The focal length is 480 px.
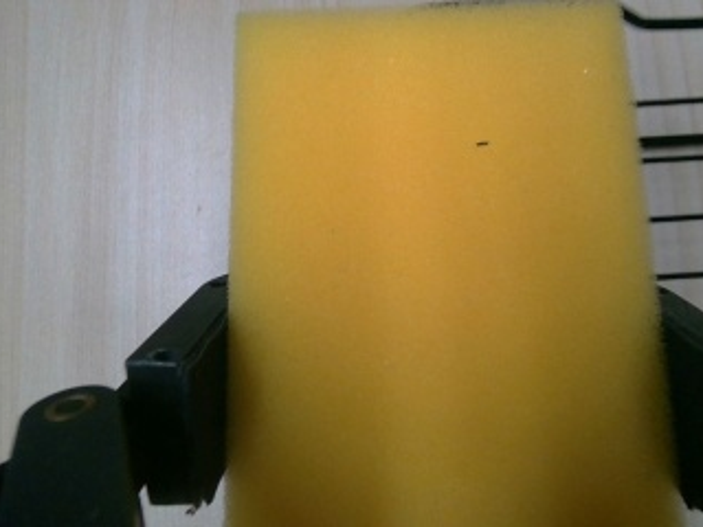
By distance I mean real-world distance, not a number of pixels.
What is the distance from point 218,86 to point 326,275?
5.39 inches

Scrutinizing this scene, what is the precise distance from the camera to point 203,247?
0.175 m

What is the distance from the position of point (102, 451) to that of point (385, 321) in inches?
1.60

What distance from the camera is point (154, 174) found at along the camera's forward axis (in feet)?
0.589

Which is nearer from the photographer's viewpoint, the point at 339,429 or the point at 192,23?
the point at 339,429

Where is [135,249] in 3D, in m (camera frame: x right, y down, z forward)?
(-0.078, -0.005, 0.176)

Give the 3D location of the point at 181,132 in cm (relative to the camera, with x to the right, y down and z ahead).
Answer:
(-6.3, -4.9, 18.1)

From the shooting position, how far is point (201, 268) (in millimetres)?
174

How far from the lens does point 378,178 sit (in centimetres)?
7.0

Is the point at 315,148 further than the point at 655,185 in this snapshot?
No

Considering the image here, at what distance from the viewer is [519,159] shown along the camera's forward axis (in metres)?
0.068

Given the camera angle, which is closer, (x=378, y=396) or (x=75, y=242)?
(x=378, y=396)

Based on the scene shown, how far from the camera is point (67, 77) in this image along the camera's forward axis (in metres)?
0.187

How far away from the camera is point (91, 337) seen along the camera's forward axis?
173mm

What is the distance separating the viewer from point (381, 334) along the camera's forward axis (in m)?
0.074

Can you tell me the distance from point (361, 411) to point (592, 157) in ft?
0.168

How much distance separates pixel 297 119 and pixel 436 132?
21 millimetres
